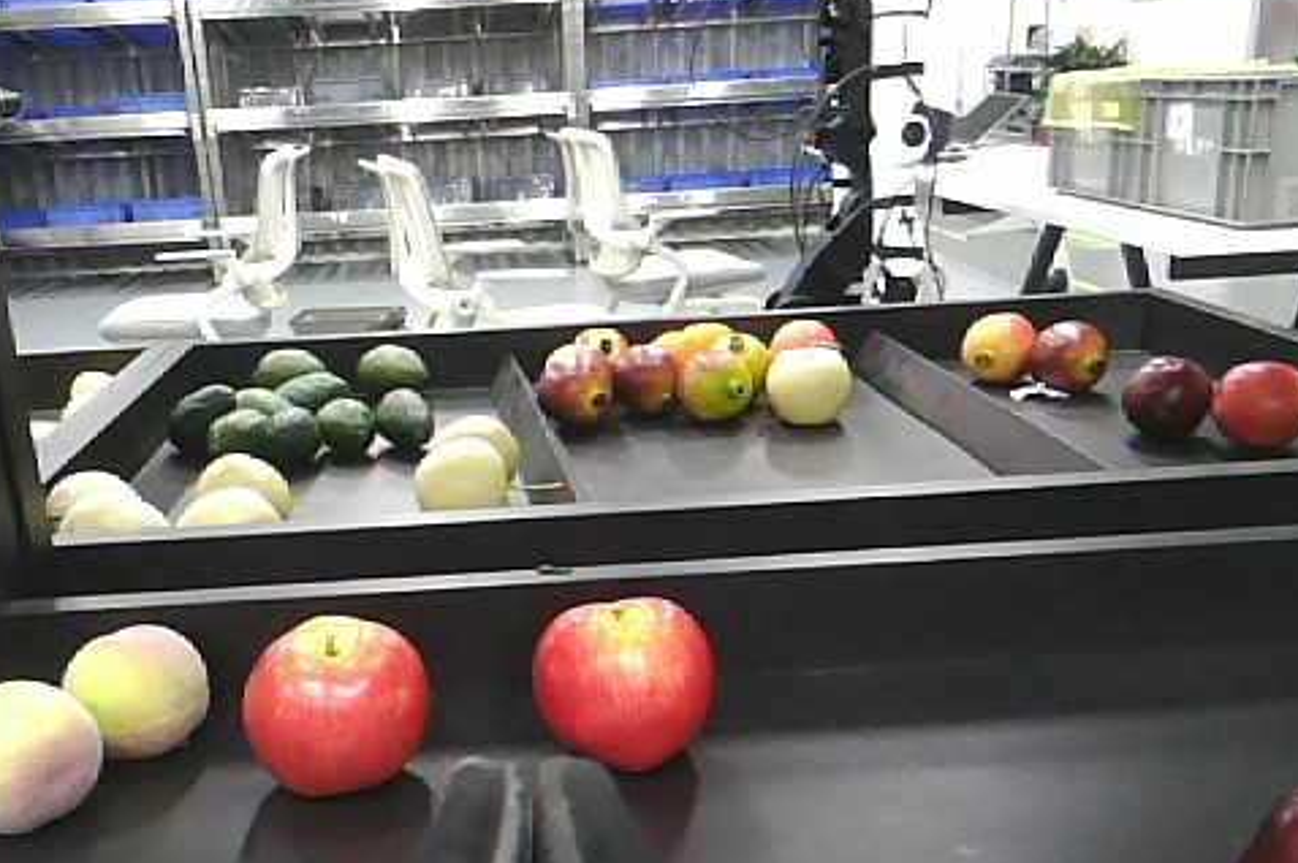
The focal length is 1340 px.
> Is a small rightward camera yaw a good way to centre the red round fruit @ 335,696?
no
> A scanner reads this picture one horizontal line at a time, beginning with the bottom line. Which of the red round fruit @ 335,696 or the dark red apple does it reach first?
the red round fruit
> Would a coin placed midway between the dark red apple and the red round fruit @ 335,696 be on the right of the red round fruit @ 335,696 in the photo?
yes
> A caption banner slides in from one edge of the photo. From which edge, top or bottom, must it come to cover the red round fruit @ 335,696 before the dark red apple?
bottom
